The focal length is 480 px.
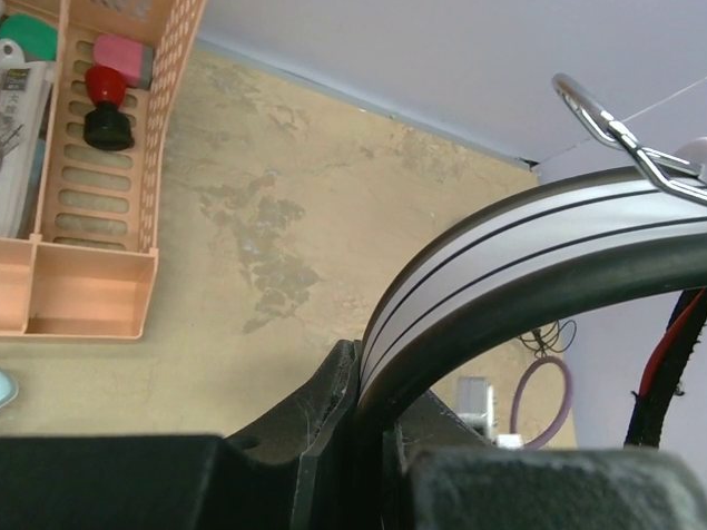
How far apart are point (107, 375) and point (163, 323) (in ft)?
0.219

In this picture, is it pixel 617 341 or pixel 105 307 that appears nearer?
pixel 105 307

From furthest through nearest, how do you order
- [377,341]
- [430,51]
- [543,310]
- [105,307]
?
[430,51]
[105,307]
[377,341]
[543,310]

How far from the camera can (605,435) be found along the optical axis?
2.459ft

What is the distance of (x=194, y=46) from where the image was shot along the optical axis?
0.593 metres

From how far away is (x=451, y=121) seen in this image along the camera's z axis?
78.7 cm

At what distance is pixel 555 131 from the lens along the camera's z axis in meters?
0.826

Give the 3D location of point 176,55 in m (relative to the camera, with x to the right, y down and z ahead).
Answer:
(-0.149, -0.178, 0.421)

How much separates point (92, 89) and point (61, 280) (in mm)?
187

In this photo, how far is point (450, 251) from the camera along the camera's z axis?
88 millimetres

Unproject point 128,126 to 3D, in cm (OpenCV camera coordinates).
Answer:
(-21.9, -13.6, 49.1)

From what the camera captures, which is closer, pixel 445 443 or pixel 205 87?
pixel 445 443

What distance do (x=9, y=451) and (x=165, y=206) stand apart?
52.3 centimetres

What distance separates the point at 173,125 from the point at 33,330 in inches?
9.99

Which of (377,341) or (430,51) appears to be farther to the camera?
(430,51)

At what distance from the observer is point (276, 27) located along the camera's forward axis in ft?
1.935

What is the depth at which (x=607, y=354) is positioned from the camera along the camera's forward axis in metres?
0.766

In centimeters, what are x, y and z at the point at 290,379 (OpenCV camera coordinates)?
(-7.0, 12.8, 54.5)

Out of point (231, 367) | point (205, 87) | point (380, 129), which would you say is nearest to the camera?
point (231, 367)

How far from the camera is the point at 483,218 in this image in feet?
0.291

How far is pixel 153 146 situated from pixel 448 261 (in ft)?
1.505

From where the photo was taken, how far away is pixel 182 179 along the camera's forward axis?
21.24 inches

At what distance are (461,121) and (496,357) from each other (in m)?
0.392
